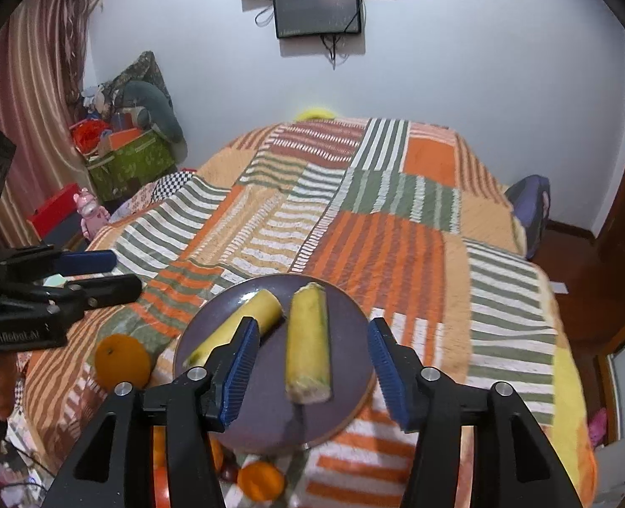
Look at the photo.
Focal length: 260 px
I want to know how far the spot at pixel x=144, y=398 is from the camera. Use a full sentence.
Along the camera's viewing axis, the spot at pixel x=144, y=398 is 5.9 cm out.

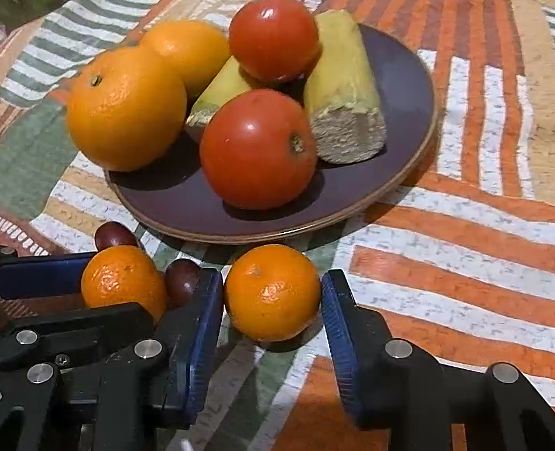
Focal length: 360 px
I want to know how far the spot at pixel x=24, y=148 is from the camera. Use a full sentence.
Along the camera's viewing axis, the spot at pixel x=24, y=148 is 23.2 cm out.

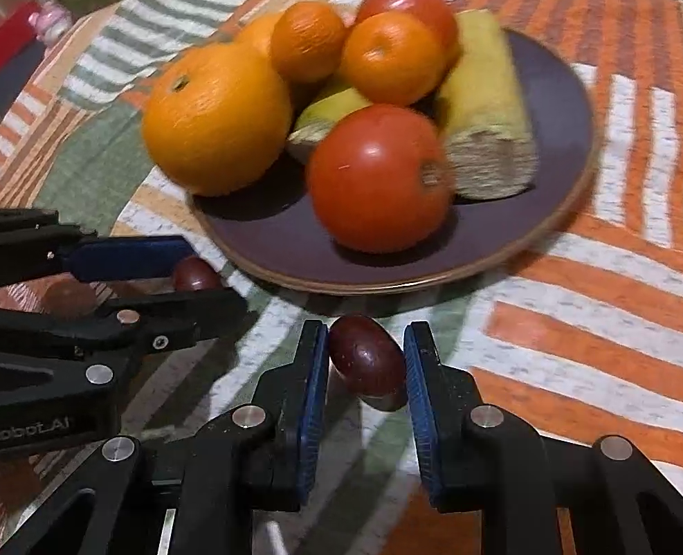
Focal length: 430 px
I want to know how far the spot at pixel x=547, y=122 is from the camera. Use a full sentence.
Along the camera's viewing axis, the spot at pixel x=547, y=122 is 16.0 cm out.

